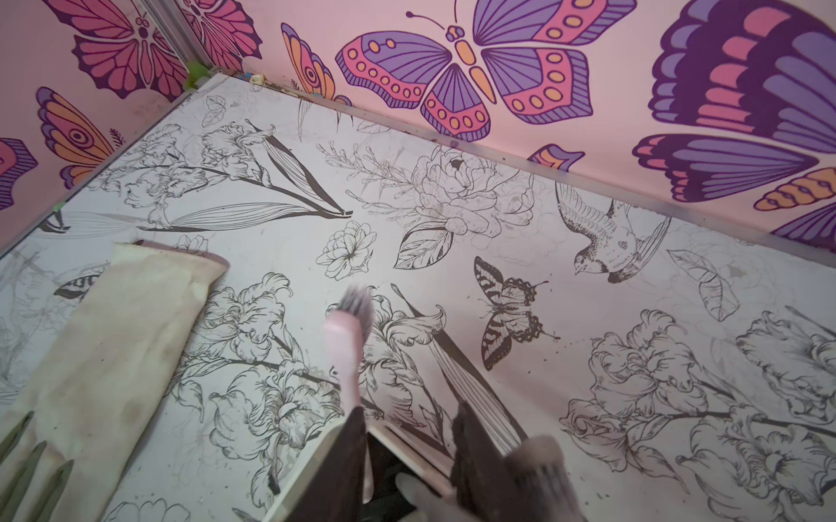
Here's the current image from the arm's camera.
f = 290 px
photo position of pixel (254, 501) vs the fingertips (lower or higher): lower
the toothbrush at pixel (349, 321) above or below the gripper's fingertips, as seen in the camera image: above
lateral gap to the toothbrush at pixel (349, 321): 1.7 cm left
